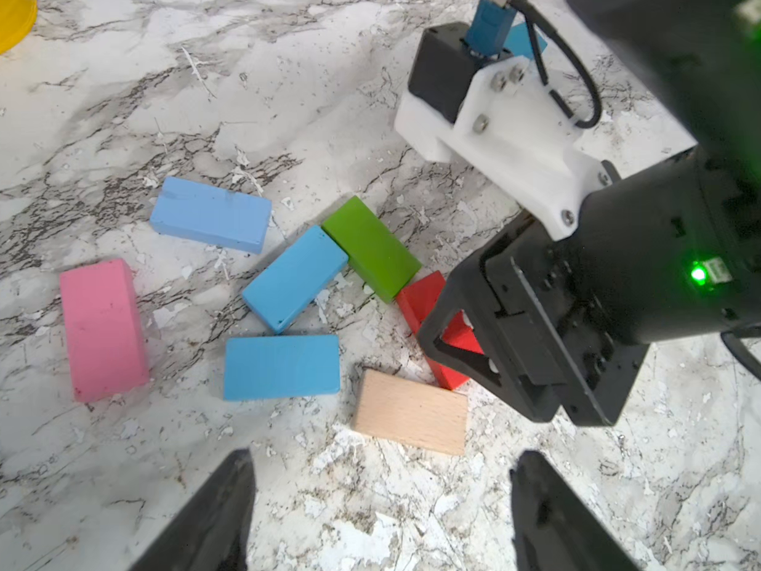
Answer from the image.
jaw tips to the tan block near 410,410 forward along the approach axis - 3.7 inches
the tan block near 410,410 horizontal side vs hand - right
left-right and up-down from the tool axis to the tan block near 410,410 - 0.6 inches right; 3.6 inches down
